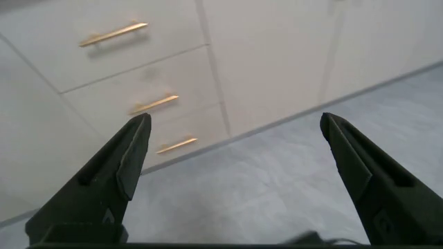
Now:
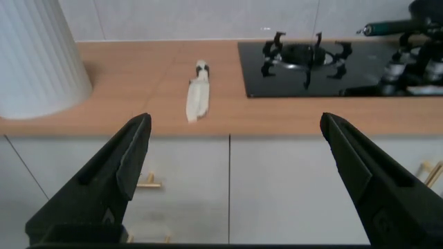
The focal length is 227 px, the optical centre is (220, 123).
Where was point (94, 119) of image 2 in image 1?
out of view
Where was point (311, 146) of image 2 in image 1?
out of view
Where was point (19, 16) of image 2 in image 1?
out of view
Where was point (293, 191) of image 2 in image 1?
[258, 26]
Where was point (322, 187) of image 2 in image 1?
[280, 15]
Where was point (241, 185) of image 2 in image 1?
[215, 30]
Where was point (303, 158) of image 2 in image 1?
out of view
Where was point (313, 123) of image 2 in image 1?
out of view
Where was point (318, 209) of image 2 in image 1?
[282, 43]
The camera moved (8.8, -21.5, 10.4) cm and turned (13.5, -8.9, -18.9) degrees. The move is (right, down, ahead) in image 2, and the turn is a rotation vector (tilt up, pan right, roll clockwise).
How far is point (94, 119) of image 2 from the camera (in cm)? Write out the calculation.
In image 1: out of view, so can't triangulate
Estimated depth ≈ 39.9 cm
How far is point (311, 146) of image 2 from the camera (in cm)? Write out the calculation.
In image 1: out of view, so can't triangulate
Estimated depth ≈ 42.6 cm
